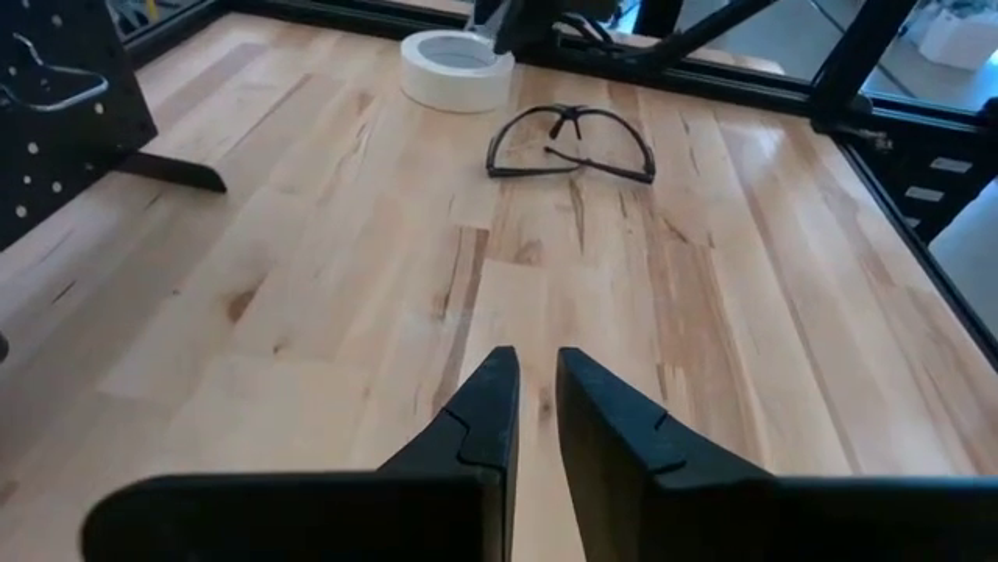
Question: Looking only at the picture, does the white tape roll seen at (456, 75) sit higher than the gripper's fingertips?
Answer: Yes.

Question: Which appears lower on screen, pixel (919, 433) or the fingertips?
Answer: In the photo, pixel (919, 433) appears lower than the fingertips.

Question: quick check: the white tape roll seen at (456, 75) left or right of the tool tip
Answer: Easy: left.

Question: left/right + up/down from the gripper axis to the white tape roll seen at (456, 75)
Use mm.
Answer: Move 56 mm to the left and 80 mm up.

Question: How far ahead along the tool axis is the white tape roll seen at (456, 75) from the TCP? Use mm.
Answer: Something like 417 mm.

